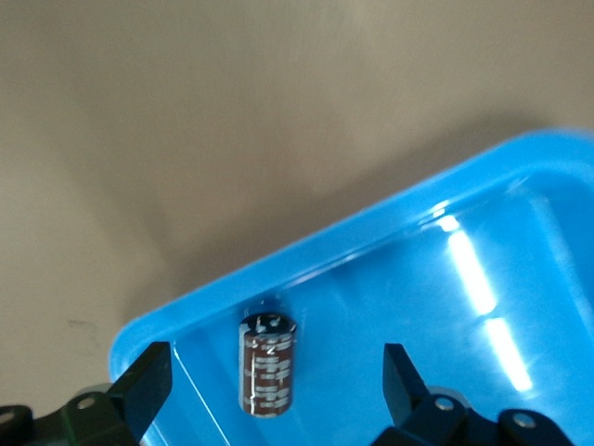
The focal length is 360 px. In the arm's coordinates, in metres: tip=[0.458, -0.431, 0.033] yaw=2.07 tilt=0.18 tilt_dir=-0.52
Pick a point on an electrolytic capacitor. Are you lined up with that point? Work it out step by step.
Electrolytic capacitor: pixel (269, 363)
Going straight down, the gripper lands at: (284, 344)
Error right in the image ≈ -0.008 m
Error up in the image ≈ -0.010 m
Image right, in the arm's axes = (cos(yaw), sin(yaw)) = (cos(2.07), sin(2.07)) = (-0.479, 0.878)
Image up, in the arm's axes = (-sin(yaw), cos(yaw)) = (-0.878, -0.479)
Move = error right × image right + error up × image up = -0.008 × (-0.479, 0.878) + (-0.010) × (-0.878, -0.479) = (0.013, -0.002) m
New position = tip + move = (0.458, -0.431) + (0.013, -0.002) = (0.471, -0.433) m
Length of the move = √(0.013² + (-0.002)²) = 0.013 m
Lined up (within 0.02 m)? 0.013 < 0.02, so yes
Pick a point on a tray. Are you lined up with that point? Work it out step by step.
Tray: pixel (391, 307)
Going straight down, the gripper lands at: (284, 344)
Error right in the image ≈ 0.053 m
Error up in the image ≈ 0.014 m
Image right, in the arm's axes = (cos(yaw), sin(yaw)) = (cos(2.07), sin(2.07)) = (-0.479, 0.878)
Image up, in the arm's axes = (-sin(yaw), cos(yaw)) = (-0.878, -0.479)
Move = error right × image right + error up × image up = 0.053 × (-0.479, 0.878) + 0.014 × (-0.878, -0.479) = (-0.038, 0.040) m
New position = tip + move = (0.458, -0.431) + (-0.038, 0.040) = (0.420, -0.391) m
Length of the move = √((-0.038)² + 0.040²) = 0.055 m
Lined up (within 0.02 m)? 0.055 ≥ 0.02, so no
